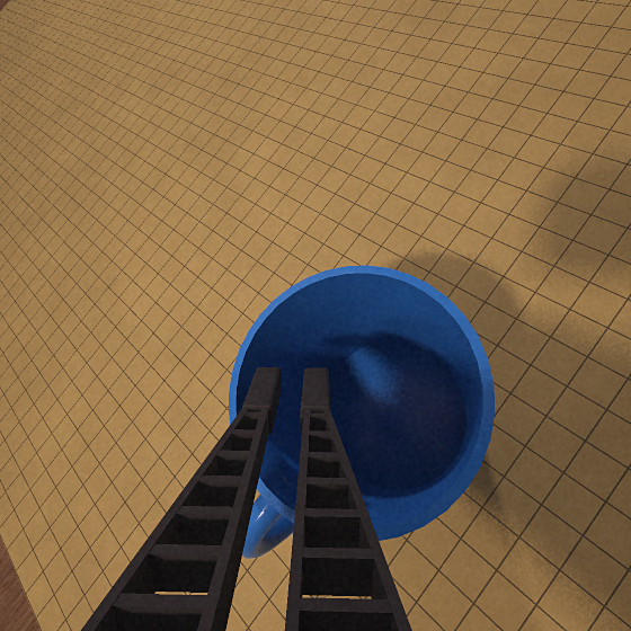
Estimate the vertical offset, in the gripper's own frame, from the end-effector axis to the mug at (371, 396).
Down by 4.6 cm.

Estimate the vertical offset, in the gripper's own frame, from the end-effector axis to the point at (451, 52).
Up by 16.6 cm.

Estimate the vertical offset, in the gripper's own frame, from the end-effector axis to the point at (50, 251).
Up by 1.0 cm.

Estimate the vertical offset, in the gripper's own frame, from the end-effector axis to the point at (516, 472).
Down by 6.6 cm.

